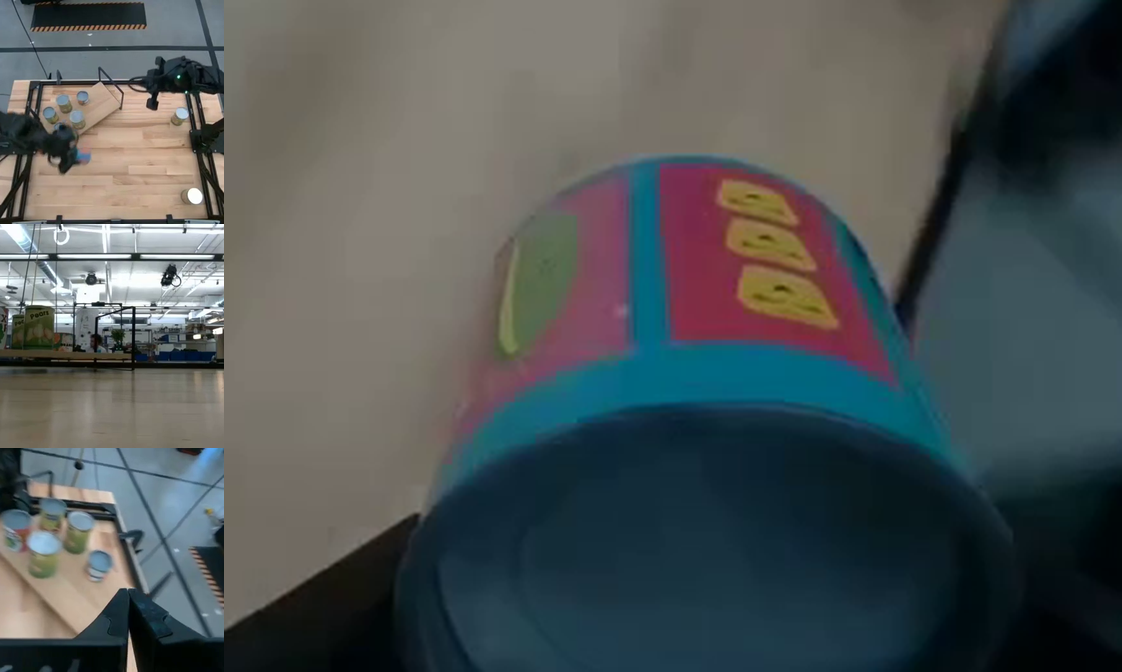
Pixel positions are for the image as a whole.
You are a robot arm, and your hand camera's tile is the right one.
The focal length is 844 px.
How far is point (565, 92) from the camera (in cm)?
41.4
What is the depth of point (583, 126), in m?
0.417
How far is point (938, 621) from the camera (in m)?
0.097
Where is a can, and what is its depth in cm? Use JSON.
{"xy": [695, 465], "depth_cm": 8.5}
